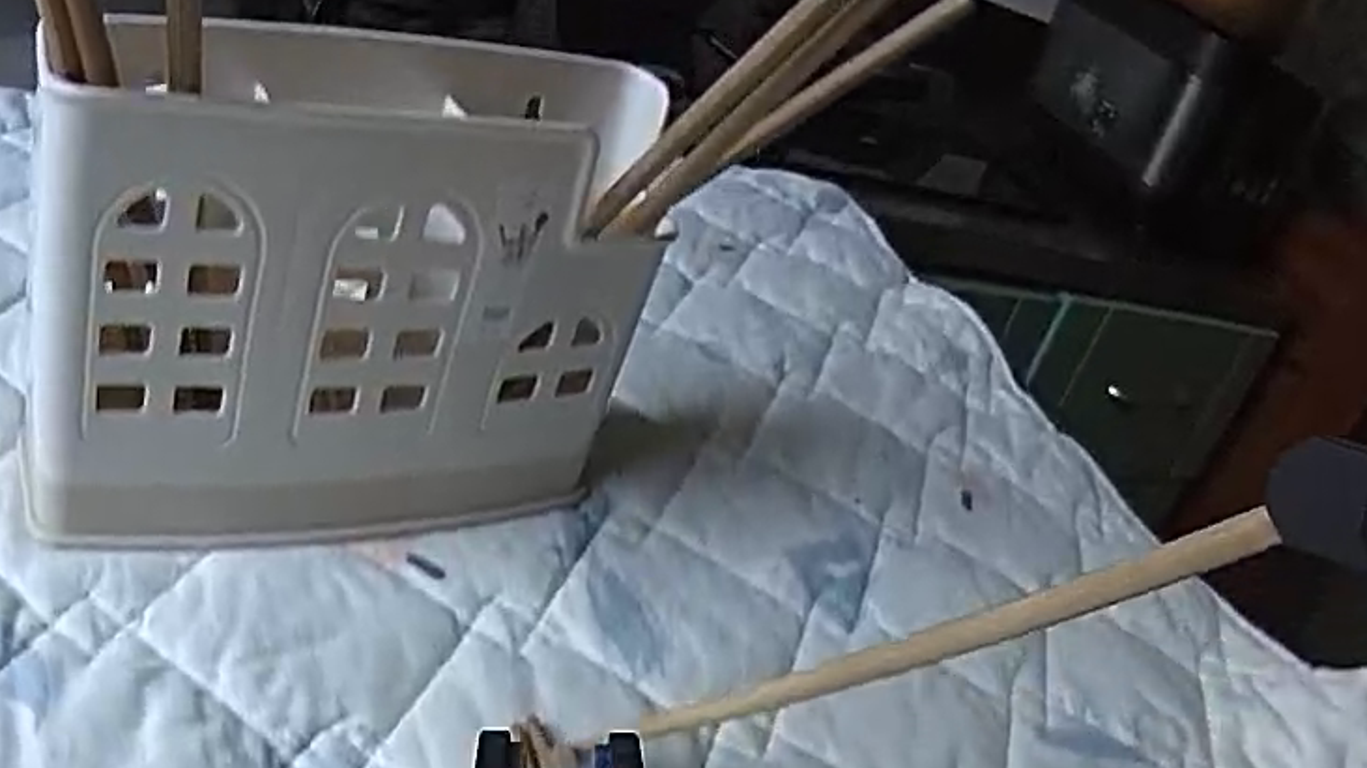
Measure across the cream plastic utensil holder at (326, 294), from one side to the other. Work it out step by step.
Real size ~ 15.6 cm
Opposite edges: (338, 535), (353, 30)
Apparent size = sqrt((353 - 338)**2 + (535 - 30)**2) = 505 px
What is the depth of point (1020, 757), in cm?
36.6
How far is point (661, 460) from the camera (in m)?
0.449
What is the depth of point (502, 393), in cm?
35.9
